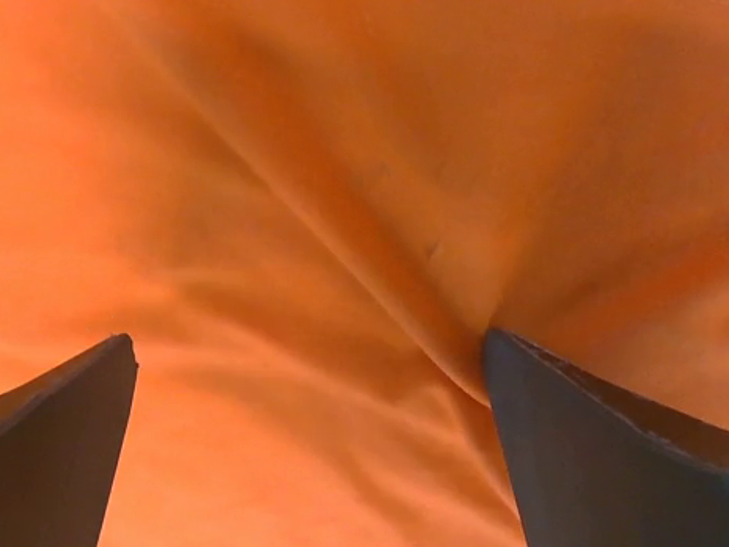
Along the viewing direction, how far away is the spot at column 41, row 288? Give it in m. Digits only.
0.171
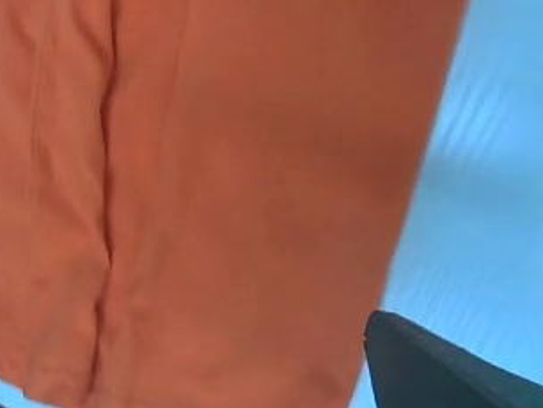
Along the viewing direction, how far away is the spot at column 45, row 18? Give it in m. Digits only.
0.285
